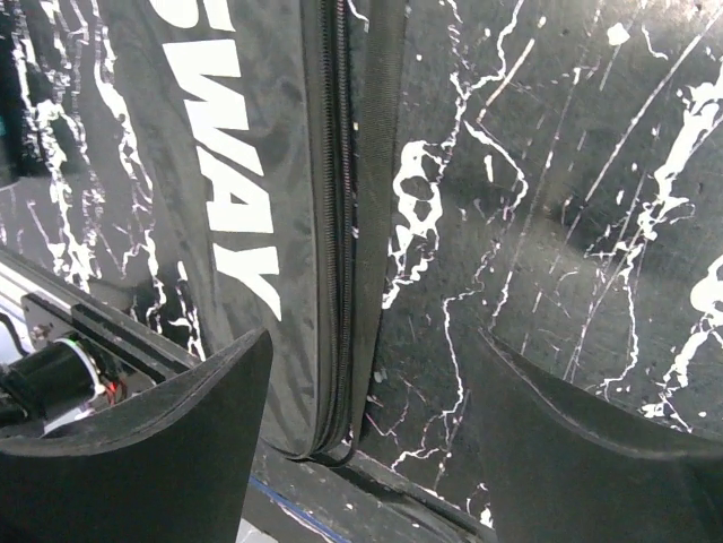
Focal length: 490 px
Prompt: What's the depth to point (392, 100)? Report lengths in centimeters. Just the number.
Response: 21.7

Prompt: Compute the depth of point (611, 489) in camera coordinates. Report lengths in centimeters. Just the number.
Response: 5.8

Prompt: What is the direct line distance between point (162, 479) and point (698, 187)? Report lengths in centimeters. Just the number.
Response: 18.7

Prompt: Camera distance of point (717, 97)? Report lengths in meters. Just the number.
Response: 0.157

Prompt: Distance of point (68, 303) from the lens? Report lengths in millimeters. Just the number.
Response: 454

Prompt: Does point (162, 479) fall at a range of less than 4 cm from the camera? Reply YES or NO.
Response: NO

